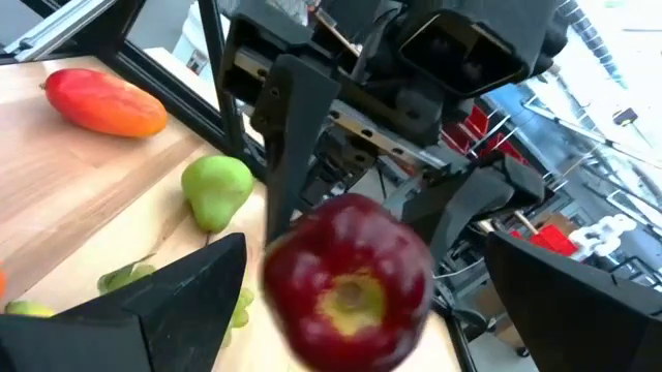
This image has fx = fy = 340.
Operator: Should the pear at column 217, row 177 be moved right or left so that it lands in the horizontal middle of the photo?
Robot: right
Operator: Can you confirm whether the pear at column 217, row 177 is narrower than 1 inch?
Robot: No.
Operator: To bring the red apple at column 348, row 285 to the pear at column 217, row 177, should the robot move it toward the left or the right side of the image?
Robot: left
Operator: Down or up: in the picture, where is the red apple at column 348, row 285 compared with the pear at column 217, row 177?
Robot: down
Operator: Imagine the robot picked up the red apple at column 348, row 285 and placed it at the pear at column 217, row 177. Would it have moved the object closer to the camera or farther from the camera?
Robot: farther
